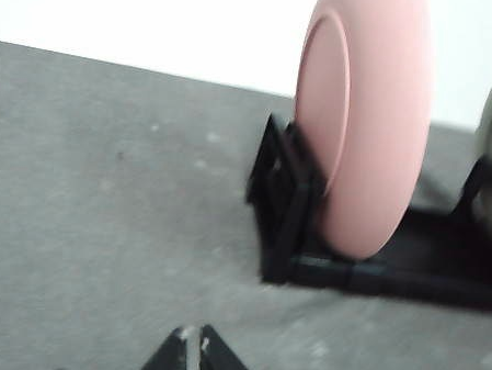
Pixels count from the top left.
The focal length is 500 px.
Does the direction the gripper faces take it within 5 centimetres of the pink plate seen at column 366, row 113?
No
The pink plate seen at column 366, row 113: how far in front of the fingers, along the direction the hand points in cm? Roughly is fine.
16 centimetres
